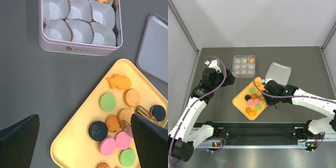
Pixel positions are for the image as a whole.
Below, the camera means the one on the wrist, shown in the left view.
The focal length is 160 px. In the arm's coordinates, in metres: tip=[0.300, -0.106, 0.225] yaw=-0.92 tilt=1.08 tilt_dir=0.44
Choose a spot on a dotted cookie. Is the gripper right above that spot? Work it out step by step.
Dotted cookie: pixel (126, 115)
Where the gripper would land: (50, 121)
Error right in the picture ≈ 0.182 m
Error up in the picture ≈ 0.017 m
Picture right, in the arm's axes = (cos(yaw), sin(yaw)) = (cos(-0.92), sin(-0.92)) = (0.606, -0.796)
Picture up, in the arm's axes = (-sin(yaw), cos(yaw)) = (0.796, 0.606)
Move = error right × picture right + error up × picture up = 0.182 × (0.606, -0.796) + 0.017 × (0.796, 0.606) = (0.124, -0.135) m
New position = tip + move = (0.300, -0.106) + (0.124, -0.135) = (0.424, -0.241) m
Length of the move = √(0.124² + (-0.135)²) = 0.183 m
Lined up (within 0.02 m)? 0.183 ≥ 0.02, so no
